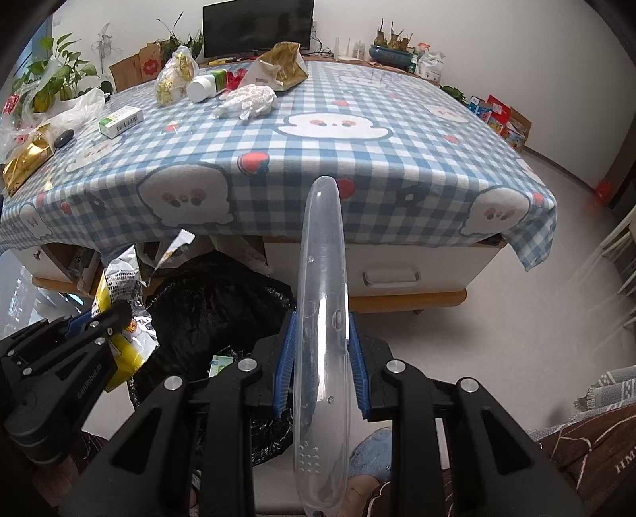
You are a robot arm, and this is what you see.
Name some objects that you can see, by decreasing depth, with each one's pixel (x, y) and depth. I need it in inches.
1. green potted plant: [453, 92], 52.4 in
2. black trash bag: [213, 304], 15.1 in
3. clear plastic bag: [249, 101], 8.6 in

